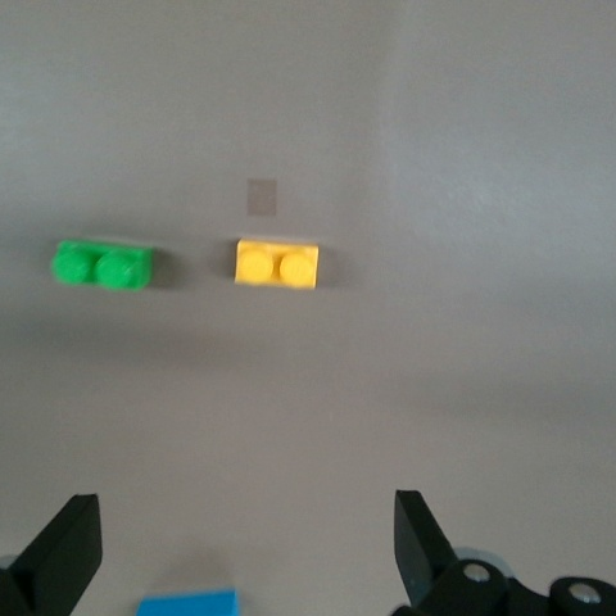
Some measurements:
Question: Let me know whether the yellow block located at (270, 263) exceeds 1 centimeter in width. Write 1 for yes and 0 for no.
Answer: 1

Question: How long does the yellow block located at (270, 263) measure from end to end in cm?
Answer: 5.9 centimeters.

